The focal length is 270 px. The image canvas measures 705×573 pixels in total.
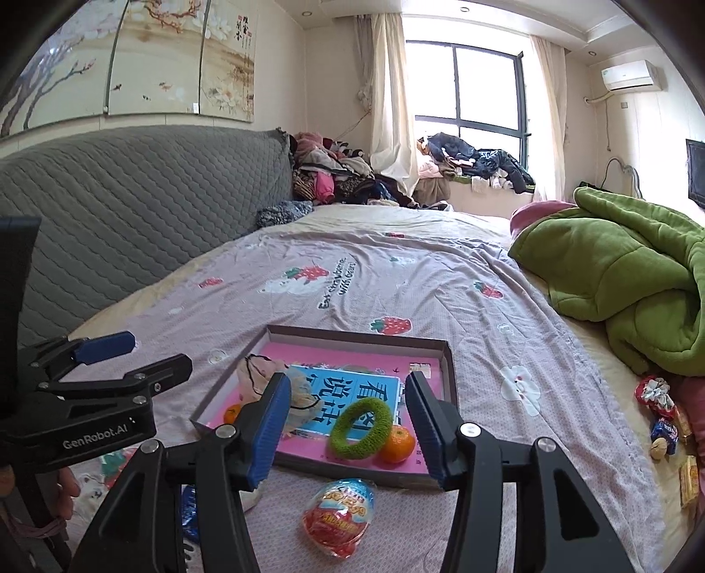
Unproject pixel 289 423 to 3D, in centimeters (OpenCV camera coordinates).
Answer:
(-6.8, 13.0, 28.0)

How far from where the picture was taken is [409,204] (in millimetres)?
2151

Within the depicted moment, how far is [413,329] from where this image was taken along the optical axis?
477 millimetres

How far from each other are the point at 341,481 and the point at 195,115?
5.402 ft

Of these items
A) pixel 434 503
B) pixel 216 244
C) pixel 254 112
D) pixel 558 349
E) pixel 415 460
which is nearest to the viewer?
pixel 434 503

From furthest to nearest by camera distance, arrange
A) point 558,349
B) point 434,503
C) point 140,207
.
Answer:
point 140,207 → point 558,349 → point 434,503

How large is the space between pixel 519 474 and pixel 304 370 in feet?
1.149

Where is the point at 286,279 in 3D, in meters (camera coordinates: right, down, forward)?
(-0.157, -0.073, 0.658)

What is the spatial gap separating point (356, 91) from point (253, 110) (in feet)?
4.058

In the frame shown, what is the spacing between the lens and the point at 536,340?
0.411 m

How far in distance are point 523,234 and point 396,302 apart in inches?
19.03

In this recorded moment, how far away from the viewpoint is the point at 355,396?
34.0cm

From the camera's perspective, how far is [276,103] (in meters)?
1.718

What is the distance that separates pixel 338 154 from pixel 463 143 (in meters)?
1.636

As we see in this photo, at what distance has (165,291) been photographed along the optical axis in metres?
0.642

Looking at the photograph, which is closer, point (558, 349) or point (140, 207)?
point (558, 349)

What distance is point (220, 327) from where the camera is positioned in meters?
0.486

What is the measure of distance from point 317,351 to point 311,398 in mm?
128

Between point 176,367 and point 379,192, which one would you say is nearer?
point 176,367

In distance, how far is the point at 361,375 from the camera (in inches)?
14.78

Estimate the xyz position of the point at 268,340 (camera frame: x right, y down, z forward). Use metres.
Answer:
(-0.141, 0.056, 0.450)

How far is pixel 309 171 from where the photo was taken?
1797mm

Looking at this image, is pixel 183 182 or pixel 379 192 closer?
pixel 183 182
